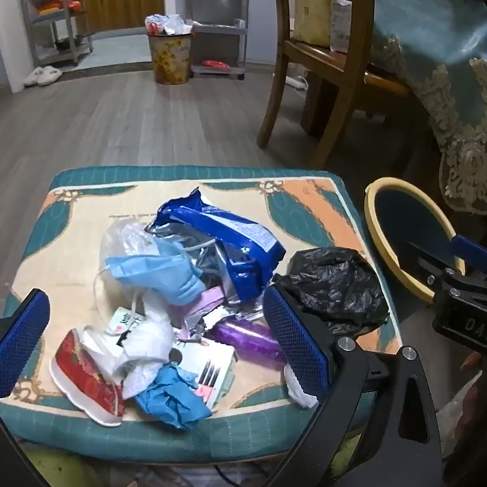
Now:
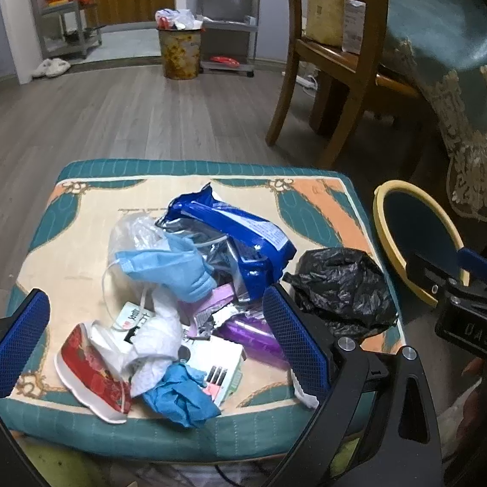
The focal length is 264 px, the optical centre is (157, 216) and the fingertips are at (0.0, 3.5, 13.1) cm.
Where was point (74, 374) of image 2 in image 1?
[68, 378]
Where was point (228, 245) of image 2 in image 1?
[216, 248]
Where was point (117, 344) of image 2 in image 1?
[109, 348]
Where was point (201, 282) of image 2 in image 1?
[190, 286]
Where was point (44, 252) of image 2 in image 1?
[37, 260]
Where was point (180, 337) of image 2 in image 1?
[171, 340]
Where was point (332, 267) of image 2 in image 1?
[323, 267]
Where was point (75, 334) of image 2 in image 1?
[68, 339]
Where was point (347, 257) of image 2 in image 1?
[338, 256]
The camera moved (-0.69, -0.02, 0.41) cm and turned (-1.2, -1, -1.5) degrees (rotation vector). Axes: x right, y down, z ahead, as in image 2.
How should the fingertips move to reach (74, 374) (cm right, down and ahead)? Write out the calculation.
In image 1: (68, 378)
Lens distortion: too large to triangulate
Depth by eye ~ 20.4 cm
Right of the camera ~ -7.6 cm
Down from the camera ~ 14.7 cm
From the fingertips = (right, down, depth) - fingertips = (-7.6, 14.7, 20.4) - (0.0, 3.5, 13.1) = (-7.6, 11.2, 7.3) cm
Would the fingertips close on that exact spot? no
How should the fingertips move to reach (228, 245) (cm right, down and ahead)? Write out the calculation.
In image 1: (216, 248)
Lens distortion: small
With the camera's turn undone = (216, 248) rotated by (1.2, 1, 1.5) degrees = (220, 244)
Parallax in x = 220 - 228 = -8 px, too small to triangulate
Depth by eye ~ 25.1 cm
Right of the camera ~ 7.0 cm
Down from the camera ~ 2.8 cm
From the fingertips = (right, down, depth) - fingertips = (7.0, 2.8, 25.1) - (0.0, 3.5, 13.1) = (7.0, -0.7, 12.0) cm
Would the fingertips close on that exact spot? no
